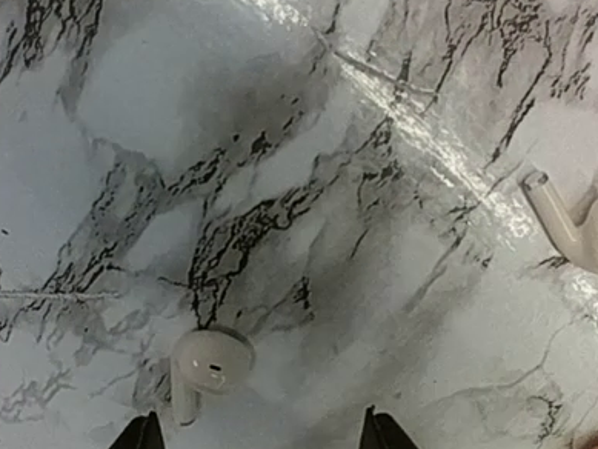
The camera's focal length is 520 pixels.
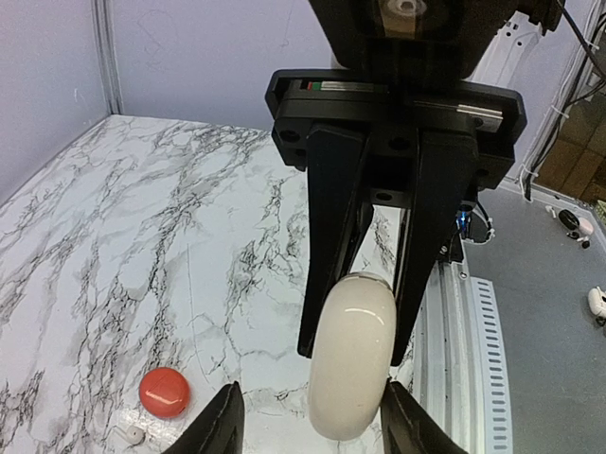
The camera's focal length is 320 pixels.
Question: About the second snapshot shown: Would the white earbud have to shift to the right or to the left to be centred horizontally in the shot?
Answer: right

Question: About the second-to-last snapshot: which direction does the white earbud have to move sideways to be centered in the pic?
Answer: left

